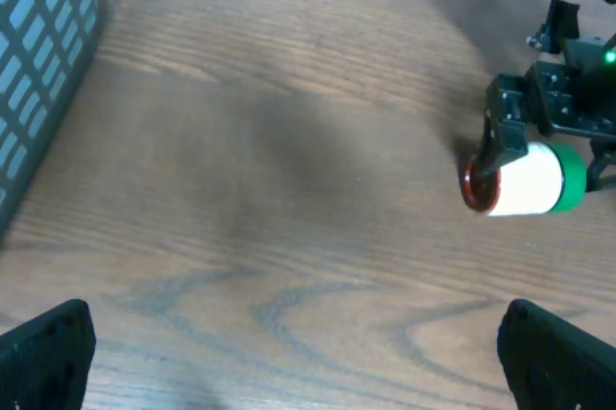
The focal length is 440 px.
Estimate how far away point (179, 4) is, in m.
0.467
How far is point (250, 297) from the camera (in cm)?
36.1
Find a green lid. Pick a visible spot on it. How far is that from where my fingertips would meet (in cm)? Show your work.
Where the fingertips would meet: at (289, 323), depth ~ 9.5 cm
Green lid: at (571, 160), depth ~ 35.5 cm
Forward = object depth - fingertip depth = 35.5 - 9.5 = 26.0 cm
Right of the fingertips ~ 23.0 cm
Down from the fingertips ~ -4.1 cm
Distance = sqrt(forward**2 + right**2 + down**2) = sqrt(26.0**2 + 23.0**2 + (-4.1)**2) = 35.0 cm
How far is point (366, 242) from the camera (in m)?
0.393
